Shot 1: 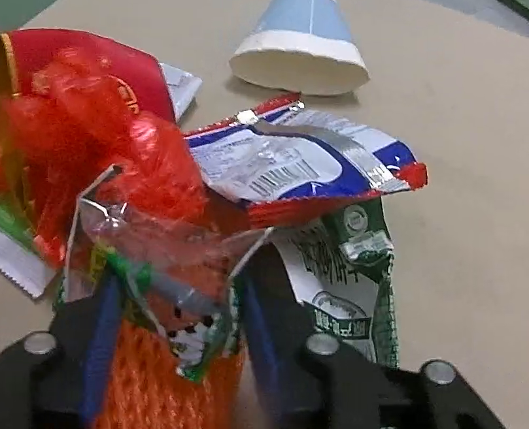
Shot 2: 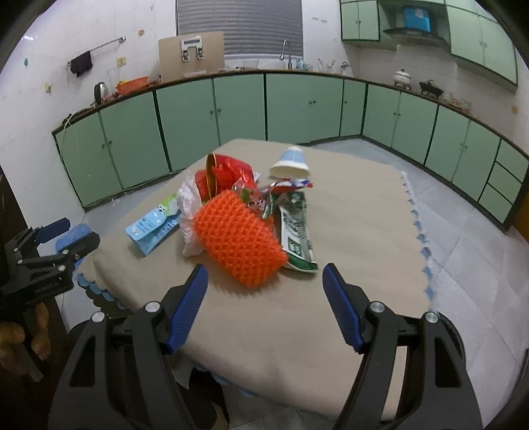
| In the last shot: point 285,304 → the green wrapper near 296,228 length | 104 millimetres |
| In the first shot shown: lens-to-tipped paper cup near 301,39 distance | 223 millimetres |
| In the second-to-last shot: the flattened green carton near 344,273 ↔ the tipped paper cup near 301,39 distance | 148 millimetres |
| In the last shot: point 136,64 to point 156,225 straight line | 1876 millimetres |
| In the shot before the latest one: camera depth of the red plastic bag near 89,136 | 131 millimetres |
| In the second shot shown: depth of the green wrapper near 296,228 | 275 millimetres |
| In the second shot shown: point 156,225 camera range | 287 millimetres |
